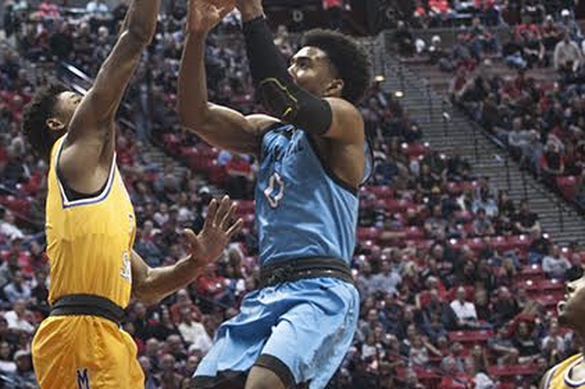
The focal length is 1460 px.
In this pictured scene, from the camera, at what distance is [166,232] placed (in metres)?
18.5

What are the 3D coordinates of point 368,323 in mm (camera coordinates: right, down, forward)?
(951, 1599, 18144)

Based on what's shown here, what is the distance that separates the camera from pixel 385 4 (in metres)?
33.0

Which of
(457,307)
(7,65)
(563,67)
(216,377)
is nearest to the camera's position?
(216,377)

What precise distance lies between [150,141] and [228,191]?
1968 mm

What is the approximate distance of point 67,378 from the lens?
5.50 m

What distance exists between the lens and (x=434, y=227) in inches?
854

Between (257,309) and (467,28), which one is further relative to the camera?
(467,28)

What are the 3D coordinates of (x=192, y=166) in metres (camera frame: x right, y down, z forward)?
(-1.54, -0.44, 22.46)

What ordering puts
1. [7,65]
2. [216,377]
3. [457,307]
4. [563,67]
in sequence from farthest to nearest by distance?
[563,67]
[7,65]
[457,307]
[216,377]

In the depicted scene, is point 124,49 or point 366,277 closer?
point 124,49

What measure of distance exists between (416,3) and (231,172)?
13113 mm

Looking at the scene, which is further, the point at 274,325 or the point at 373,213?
the point at 373,213

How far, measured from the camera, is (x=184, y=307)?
16.3 metres

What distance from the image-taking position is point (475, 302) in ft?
64.8

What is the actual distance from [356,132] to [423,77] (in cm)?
2287

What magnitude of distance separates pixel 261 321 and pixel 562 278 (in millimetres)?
15995

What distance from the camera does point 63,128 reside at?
6.07m

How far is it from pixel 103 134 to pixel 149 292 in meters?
0.85

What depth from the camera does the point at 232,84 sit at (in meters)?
24.5

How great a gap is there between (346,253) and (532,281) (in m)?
15.4

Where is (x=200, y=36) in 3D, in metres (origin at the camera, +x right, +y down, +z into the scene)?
(-0.36, -0.61, 5.66)

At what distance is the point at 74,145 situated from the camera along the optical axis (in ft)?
18.5
